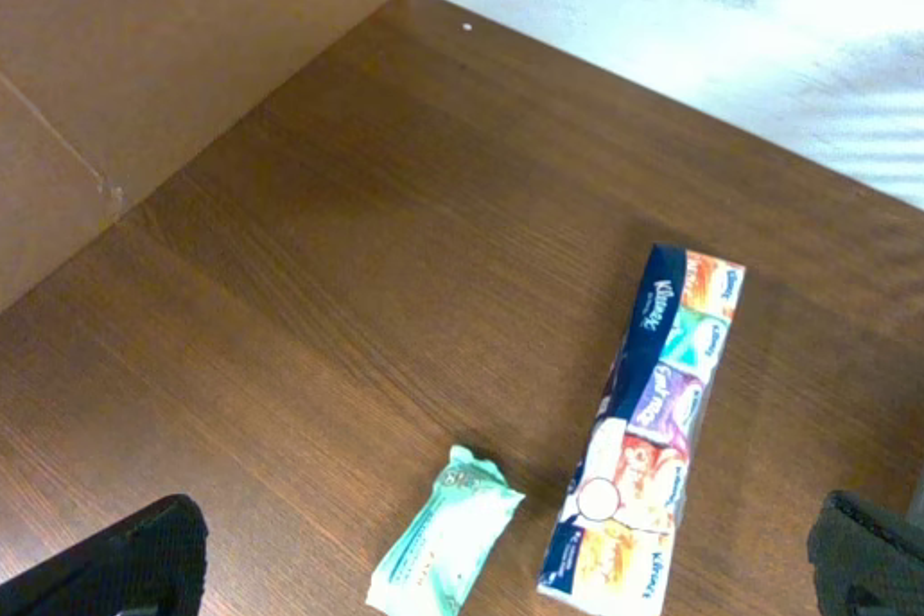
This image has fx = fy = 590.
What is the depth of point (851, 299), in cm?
49.6
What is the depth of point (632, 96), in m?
0.615
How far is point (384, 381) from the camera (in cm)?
46.9
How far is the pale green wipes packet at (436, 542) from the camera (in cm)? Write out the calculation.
Physical size ≈ 5.7 cm
Endpoints: (409, 527), (483, 567)
Apparent size = √((483 - 409)² + (567 - 527)²) = 84 px
Depth = focal length · physical size / apparent size = 590 · 5.7 / 84 = 40.0 cm
